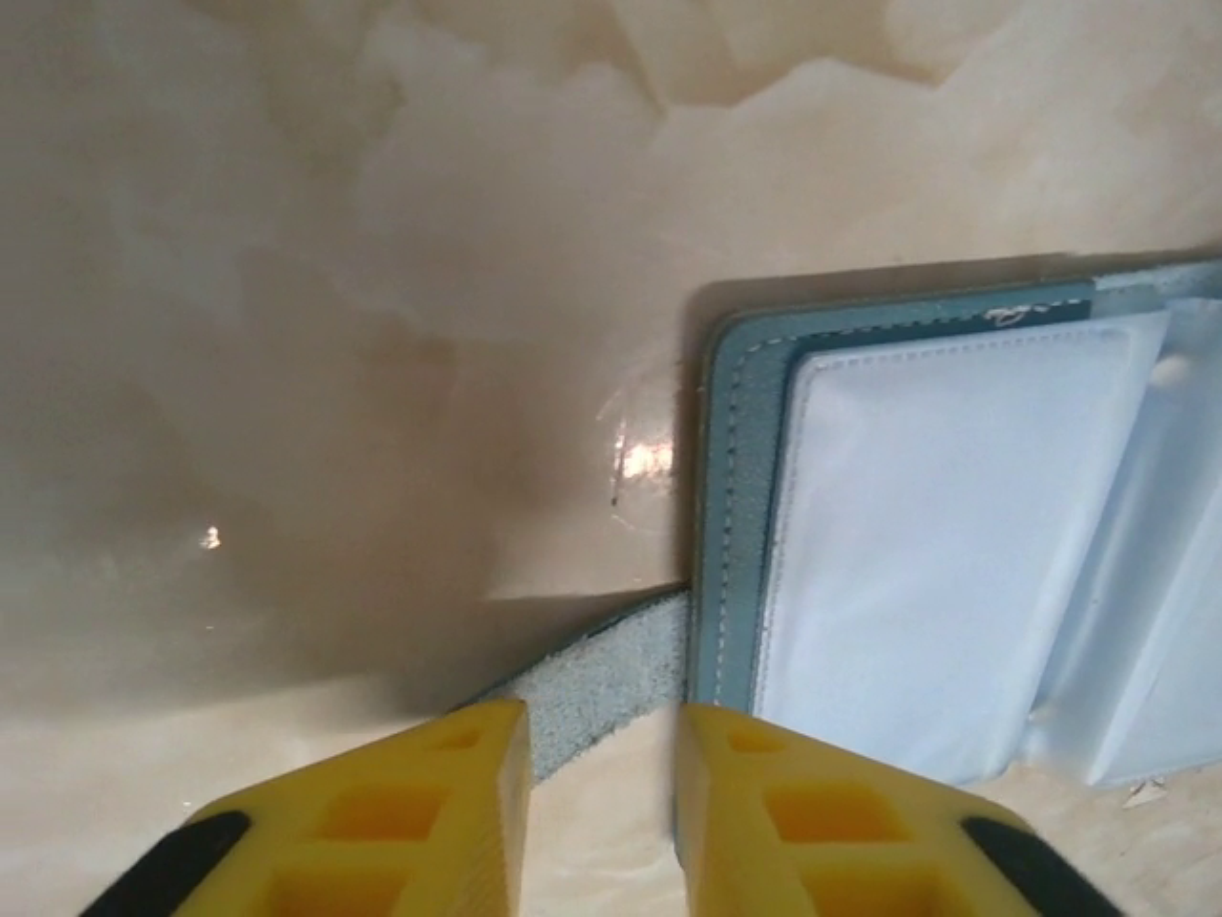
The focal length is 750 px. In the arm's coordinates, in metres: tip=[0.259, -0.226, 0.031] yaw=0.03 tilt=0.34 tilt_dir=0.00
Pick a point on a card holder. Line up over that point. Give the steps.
Card holder: at (917, 556)
Going straight down, the gripper lands at: (570, 665)
Offset right in the image ≈ 0.052 m
Offset up in the image ≈ 0.010 m
Image right, in the arm's axes = (cos(yaw), sin(yaw)) = (cos(0.03), sin(0.03)) = (1.000, 0.030)
Image up, in the arm's axes = (-sin(yaw), cos(yaw)) = (-0.030, 1.000)
Move = offset right × image right + offset up × image up = 0.052 × (1.000, 0.030) + 0.010 × (-0.030, 1.000) = (0.052, 0.012) m
Goal = tip + move = (0.259, -0.226) + (0.052, 0.012) = (0.311, -0.214) m
Distance to move = √(0.052² + 0.012²) = 0.053 m
Lined up to begin with (within 0.02 m)? 0.053 ≥ 0.02, so no
